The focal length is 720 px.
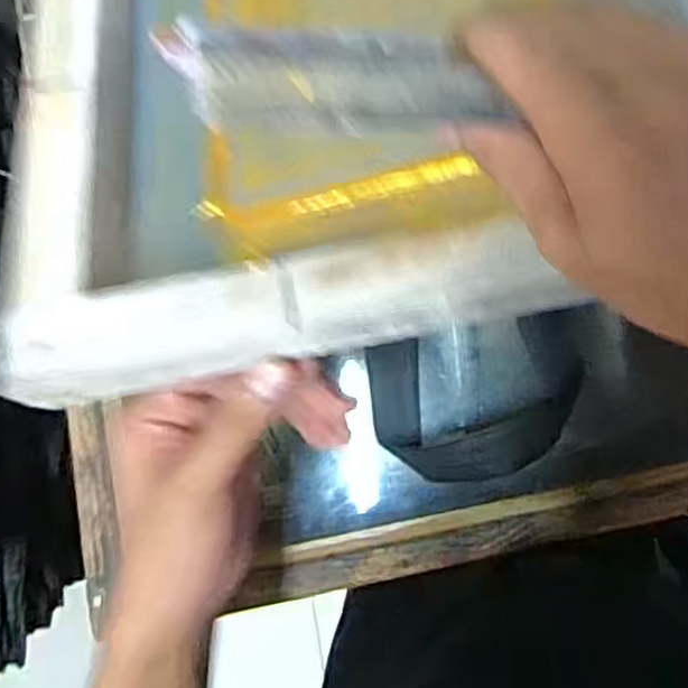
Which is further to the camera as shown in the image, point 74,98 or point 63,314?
point 74,98

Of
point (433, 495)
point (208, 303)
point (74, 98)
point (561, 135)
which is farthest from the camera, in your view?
point (433, 495)

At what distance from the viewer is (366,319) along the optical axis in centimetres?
28.6

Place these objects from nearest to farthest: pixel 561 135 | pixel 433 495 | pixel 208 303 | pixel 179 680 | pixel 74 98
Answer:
pixel 561 135 → pixel 208 303 → pixel 74 98 → pixel 179 680 → pixel 433 495

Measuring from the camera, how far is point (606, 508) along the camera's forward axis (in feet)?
1.561

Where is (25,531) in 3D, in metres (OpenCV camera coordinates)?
(-0.203, 0.115, 0.550)

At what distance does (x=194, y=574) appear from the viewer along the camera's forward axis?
0.326 meters

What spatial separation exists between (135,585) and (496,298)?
0.633 feet

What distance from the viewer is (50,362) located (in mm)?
303

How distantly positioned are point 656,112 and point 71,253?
235 millimetres

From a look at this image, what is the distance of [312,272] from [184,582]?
0.444 ft

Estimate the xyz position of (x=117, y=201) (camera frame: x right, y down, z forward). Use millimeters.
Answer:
(-103, -69, 350)

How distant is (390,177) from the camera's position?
0.330 metres

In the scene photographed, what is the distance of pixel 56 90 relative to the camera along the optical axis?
33.4 centimetres

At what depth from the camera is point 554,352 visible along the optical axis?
0.462m

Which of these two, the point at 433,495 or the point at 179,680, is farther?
the point at 433,495

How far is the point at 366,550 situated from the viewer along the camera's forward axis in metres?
0.501

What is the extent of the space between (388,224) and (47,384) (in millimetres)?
146

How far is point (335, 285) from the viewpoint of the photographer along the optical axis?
28.5 centimetres

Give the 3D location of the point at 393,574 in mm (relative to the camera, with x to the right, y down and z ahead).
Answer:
(36, 141, 498)

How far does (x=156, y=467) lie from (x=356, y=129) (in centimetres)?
18.2

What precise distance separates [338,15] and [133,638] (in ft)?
1.004
